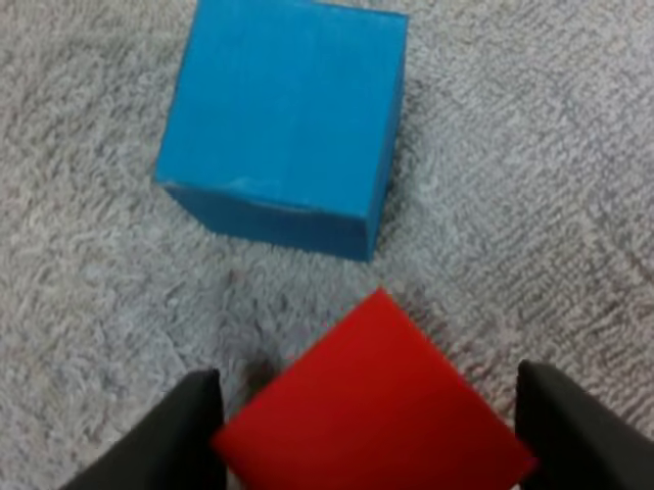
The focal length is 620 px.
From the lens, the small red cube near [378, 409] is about 9 cm away.
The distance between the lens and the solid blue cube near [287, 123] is 11 cm.
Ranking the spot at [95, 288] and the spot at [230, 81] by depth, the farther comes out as the spot at [95, 288].
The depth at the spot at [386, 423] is 9 cm.
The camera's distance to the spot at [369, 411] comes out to 9 cm.
